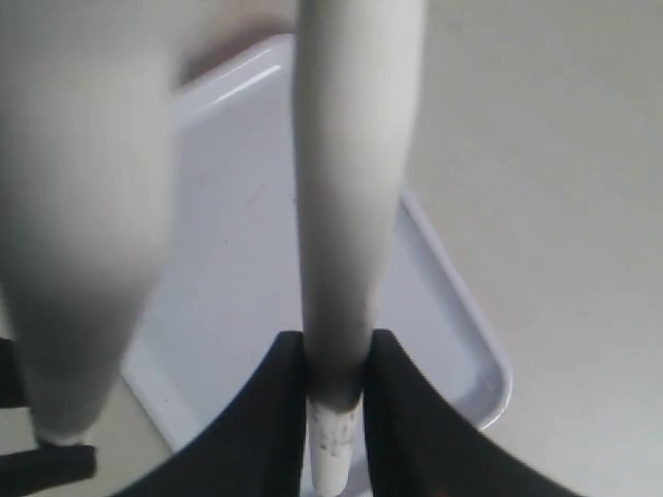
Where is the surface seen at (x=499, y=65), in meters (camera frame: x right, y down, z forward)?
(0.104, -0.099, 0.314)

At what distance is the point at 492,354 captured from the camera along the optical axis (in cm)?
32.6

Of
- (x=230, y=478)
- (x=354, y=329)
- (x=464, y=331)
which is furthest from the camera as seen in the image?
(x=464, y=331)

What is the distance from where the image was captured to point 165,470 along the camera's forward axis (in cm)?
6.7

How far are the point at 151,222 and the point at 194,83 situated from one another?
8.3 centimetres

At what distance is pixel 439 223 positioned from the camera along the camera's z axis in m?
0.32

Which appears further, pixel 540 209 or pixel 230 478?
pixel 540 209

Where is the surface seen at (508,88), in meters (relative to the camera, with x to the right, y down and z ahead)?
(0.109, -0.086, 0.315)

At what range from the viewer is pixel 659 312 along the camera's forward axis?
333 millimetres

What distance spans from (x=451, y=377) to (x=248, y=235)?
156mm

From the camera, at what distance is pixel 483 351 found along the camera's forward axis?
326 mm

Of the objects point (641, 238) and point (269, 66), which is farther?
point (641, 238)

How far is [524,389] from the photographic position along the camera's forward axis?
33.0 centimetres

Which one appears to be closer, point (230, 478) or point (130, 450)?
point (230, 478)

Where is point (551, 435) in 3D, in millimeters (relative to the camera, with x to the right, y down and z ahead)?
(144, 134, 334)

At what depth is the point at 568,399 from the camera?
0.33 m

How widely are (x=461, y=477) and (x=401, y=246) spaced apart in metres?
0.26

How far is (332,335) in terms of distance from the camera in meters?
0.10

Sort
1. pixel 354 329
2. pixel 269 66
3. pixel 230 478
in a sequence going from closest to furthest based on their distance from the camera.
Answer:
pixel 230 478 → pixel 354 329 → pixel 269 66

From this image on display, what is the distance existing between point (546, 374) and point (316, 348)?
0.28 metres

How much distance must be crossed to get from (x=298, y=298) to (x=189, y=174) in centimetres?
9.9

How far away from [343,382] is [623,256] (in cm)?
28.8

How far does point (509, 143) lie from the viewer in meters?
0.32
